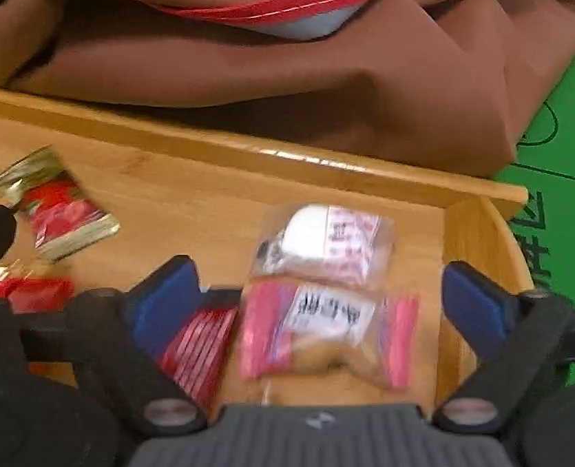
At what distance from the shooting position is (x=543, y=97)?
0.327 meters

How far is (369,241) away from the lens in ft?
0.744

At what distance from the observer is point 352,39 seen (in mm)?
227

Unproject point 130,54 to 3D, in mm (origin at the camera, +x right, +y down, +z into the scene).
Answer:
(-81, -88, 239)

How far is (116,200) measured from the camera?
25.7 cm

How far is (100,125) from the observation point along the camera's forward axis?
273 millimetres

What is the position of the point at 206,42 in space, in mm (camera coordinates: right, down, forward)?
(-40, -91, 233)

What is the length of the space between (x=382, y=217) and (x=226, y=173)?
86 mm

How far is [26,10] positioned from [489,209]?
25.7 centimetres

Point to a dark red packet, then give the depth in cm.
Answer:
(201, 344), 19.5 cm

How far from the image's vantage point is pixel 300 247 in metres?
0.222

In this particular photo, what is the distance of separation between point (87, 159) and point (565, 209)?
0.283 meters

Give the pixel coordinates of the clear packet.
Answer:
[328,237]

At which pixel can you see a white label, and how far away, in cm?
(328, 323), 19.3 cm

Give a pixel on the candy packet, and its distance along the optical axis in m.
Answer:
(60, 209), 0.235 m

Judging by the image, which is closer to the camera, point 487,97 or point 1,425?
point 1,425

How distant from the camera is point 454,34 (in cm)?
27.0

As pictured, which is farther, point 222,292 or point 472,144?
point 472,144

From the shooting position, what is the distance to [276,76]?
0.230 meters

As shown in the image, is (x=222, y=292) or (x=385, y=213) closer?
(x=222, y=292)

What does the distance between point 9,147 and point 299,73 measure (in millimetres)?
184
